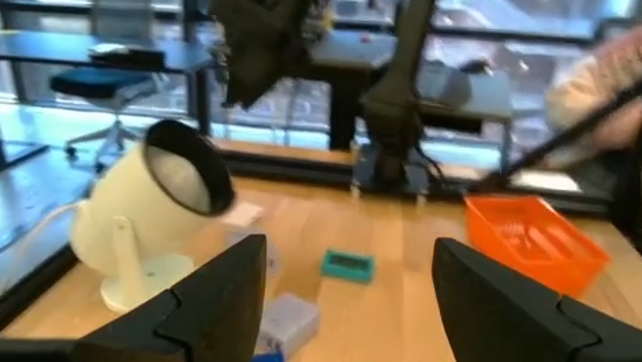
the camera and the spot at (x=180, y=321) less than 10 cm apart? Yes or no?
yes

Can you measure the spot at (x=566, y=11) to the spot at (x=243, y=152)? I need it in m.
About 3.158 m.

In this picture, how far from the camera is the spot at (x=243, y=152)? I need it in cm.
The spot at (x=243, y=152) sits about 84.6 cm away.

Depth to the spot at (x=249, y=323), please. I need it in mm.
Maybe 88 mm.

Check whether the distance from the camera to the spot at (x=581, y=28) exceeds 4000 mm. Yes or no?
no

